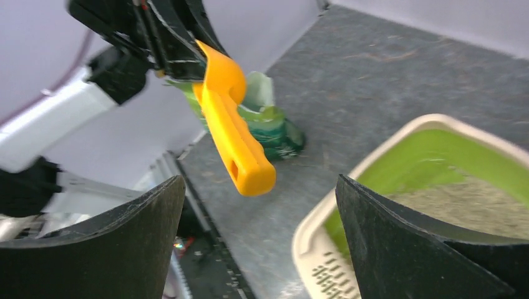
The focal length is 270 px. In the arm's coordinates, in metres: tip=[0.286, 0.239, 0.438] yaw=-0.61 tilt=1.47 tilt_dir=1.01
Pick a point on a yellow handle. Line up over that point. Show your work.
Yellow handle: pixel (248, 166)
Going straight down, the gripper lands at: (268, 189)
Gap right in the picture ~ -0.007 m
Gap up in the picture ~ 0.011 m
Picture right, in the arm's axes = (cos(yaw), sin(yaw)) = (cos(-0.61), sin(-0.61)) = (0.820, -0.573)
Picture up, in the arm's axes = (-sin(yaw), cos(yaw)) = (0.573, 0.820)
Move = gap right * picture right + gap up * picture up = -0.007 * (0.820, -0.573) + 0.011 * (0.573, 0.820) = (0.001, 0.013) m
Target = tip + move = (0.286, 0.239) + (0.001, 0.013) = (0.287, 0.252) m
Length of the move = sqrt(0.001**2 + 0.013**2) = 0.013 m
Lined up before moving (within 0.02 m)? 0.013 < 0.02, so yes
